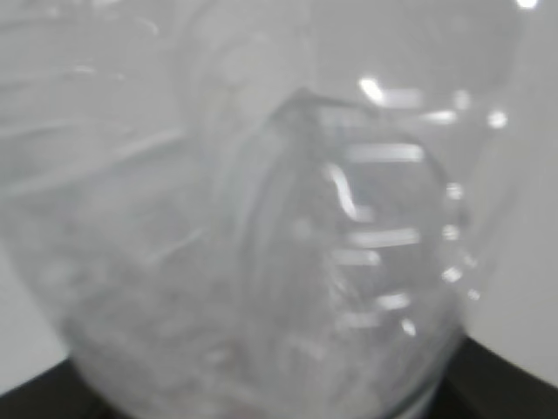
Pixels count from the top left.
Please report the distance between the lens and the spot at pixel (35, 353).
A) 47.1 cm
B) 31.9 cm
B)
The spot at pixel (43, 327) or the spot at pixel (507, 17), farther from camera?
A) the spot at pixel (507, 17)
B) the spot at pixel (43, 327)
A)
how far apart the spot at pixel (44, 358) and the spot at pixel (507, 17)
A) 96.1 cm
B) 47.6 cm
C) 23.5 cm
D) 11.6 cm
B)
